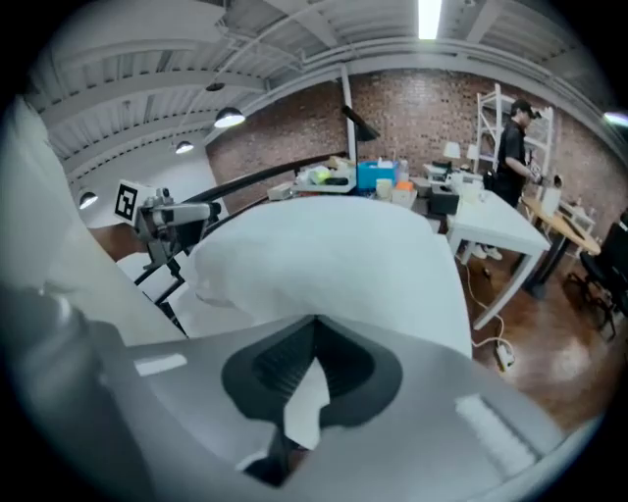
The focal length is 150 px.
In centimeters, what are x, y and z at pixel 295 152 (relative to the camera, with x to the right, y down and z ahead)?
(-45.0, -205.5, 298.7)

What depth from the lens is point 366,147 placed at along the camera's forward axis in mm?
2276

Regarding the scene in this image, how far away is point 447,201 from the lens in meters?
0.503

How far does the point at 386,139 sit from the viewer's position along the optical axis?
2041mm

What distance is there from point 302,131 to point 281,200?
255.6cm

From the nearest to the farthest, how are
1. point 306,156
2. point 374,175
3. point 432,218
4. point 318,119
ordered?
point 432,218 < point 374,175 < point 318,119 < point 306,156

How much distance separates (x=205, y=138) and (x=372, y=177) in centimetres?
607.3

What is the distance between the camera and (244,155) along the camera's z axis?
370.9cm

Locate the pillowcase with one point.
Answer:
[334, 256]

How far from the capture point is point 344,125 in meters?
2.231

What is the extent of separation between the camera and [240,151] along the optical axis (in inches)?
144.74

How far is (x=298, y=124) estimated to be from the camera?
8.433 ft

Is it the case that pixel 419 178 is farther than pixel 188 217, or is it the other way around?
pixel 419 178

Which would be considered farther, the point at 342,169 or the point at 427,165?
the point at 427,165

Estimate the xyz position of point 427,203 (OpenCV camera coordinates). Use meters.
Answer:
(0.597, -0.218, 0.668)

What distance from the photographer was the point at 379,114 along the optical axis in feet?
6.062

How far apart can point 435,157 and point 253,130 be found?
4.067 metres

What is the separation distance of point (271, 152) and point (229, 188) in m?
3.086
